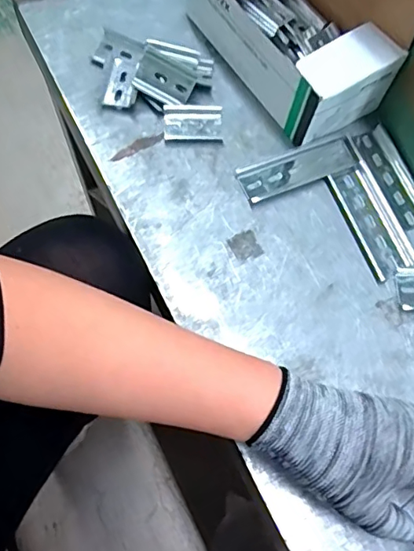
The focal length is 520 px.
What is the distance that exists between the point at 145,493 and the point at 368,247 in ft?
1.655

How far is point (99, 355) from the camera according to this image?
0.965 feet

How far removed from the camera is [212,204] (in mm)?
444

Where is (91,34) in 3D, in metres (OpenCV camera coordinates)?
(-0.110, -0.226, 0.499)

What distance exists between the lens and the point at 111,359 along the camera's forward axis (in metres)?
0.295

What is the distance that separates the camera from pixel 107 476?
0.740m

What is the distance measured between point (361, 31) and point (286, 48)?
0.068m

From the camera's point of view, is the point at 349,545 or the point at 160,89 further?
the point at 160,89

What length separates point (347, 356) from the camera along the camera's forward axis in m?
0.399

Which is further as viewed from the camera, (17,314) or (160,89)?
(160,89)

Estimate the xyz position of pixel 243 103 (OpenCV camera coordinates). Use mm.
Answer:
(31, -153, 483)

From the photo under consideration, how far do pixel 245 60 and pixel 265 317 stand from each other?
228 millimetres

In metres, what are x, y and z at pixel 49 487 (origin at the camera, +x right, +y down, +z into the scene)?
(-0.229, 0.307, 0.723)

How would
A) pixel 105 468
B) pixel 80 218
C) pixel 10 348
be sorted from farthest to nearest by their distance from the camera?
1. pixel 105 468
2. pixel 80 218
3. pixel 10 348

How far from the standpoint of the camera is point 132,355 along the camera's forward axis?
0.298 metres

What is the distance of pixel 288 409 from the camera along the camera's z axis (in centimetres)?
31.3

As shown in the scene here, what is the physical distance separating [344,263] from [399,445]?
0.546 ft

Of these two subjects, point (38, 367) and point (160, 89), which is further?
point (160, 89)

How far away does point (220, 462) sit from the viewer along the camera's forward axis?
0.757m

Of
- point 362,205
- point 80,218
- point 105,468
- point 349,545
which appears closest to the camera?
point 349,545

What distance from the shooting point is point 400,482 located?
1.000ft

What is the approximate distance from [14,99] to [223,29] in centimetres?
74.5

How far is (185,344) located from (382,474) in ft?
0.449
